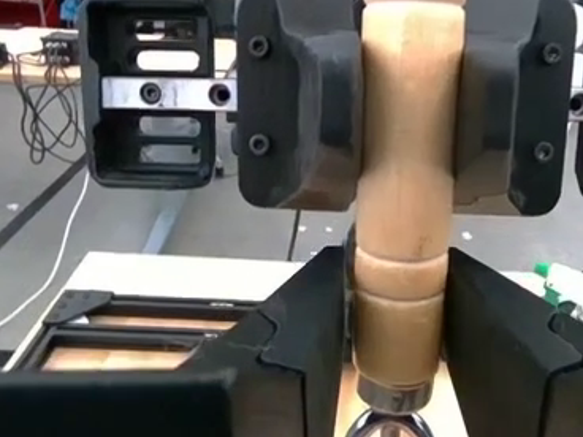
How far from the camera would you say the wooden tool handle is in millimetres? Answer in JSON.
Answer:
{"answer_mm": 86}
